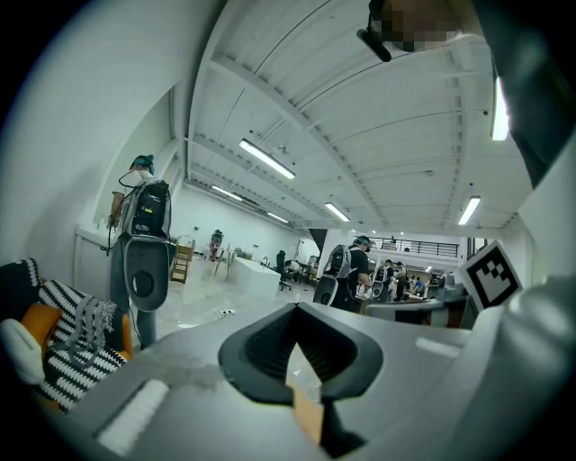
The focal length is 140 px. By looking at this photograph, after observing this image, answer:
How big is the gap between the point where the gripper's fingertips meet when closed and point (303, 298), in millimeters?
3617

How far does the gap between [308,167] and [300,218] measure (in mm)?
2462

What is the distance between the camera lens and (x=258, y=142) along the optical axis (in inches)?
84.15

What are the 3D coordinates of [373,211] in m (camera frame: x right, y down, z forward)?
(1.964, -0.553, 3.023)

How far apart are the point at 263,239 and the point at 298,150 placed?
122.34 inches

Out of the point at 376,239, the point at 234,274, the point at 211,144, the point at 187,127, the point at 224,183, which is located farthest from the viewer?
the point at 376,239

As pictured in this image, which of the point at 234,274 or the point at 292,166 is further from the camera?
the point at 234,274

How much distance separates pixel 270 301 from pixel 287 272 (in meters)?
1.452

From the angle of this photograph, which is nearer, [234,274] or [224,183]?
[234,274]

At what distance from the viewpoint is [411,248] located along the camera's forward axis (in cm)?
374.6

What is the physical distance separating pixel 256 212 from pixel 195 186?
86.42 inches

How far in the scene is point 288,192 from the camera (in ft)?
11.777

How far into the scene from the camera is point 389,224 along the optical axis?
364.7 centimetres

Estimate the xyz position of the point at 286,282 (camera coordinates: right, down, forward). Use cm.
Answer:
(-20.5, 164.7, 443.8)

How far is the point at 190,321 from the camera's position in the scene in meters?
1.140

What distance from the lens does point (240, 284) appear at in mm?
2778

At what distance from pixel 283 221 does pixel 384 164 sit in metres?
3.543

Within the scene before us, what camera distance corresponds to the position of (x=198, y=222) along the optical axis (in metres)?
3.852

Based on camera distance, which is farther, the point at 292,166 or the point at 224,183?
the point at 224,183

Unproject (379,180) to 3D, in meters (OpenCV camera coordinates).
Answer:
(1.621, -0.998, 2.200)

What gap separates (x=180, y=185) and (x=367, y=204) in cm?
536.4

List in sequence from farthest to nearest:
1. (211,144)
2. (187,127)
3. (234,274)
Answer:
(234,274)
(211,144)
(187,127)

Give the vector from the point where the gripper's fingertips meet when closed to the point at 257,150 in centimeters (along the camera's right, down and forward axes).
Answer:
(-55.9, -136.5, 180.7)

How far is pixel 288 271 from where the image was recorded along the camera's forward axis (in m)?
4.045

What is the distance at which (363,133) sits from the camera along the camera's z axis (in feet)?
4.686

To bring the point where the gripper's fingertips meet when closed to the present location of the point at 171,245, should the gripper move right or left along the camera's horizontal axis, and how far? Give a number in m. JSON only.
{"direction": "left", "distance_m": 2.119}

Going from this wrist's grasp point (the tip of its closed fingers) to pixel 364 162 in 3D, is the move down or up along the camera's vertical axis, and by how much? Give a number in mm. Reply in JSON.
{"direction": "up", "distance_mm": 1221}
